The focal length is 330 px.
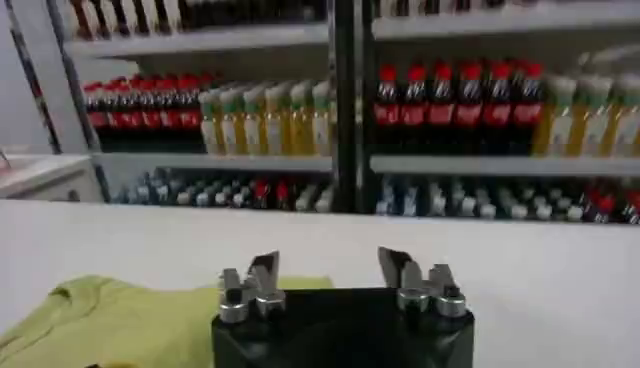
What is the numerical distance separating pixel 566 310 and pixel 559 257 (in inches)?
3.63

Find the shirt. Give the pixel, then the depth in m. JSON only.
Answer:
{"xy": [110, 325], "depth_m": 0.288}

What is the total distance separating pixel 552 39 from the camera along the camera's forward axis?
102.6 centimetres

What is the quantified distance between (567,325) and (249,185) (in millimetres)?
1058

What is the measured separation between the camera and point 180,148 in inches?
43.31

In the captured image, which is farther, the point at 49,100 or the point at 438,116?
the point at 49,100

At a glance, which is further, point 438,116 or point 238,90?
point 238,90

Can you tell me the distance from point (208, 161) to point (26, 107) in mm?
1669

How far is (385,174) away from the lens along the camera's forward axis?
1.109 metres

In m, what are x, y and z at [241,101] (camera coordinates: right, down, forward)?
(-0.258, -0.278, 1.035)

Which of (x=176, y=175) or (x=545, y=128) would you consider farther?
(x=176, y=175)

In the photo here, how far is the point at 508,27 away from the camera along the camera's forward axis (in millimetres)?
794

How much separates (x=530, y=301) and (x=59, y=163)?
1041mm

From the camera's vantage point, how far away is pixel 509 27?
794mm

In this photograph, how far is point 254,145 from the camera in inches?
40.66

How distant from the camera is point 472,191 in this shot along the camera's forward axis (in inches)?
41.64

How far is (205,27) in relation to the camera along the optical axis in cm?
100.2

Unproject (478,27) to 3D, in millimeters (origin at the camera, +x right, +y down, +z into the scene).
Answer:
(378, -399, 804)
